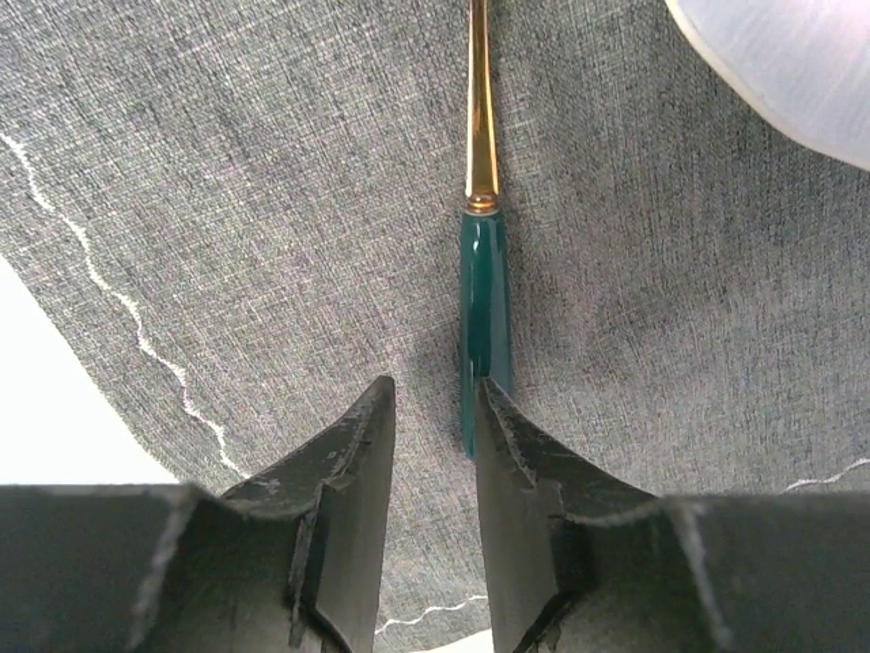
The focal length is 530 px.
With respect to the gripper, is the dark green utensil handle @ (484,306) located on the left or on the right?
Hmm, right.

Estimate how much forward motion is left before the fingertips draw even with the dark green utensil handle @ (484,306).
It's 1.7 cm.

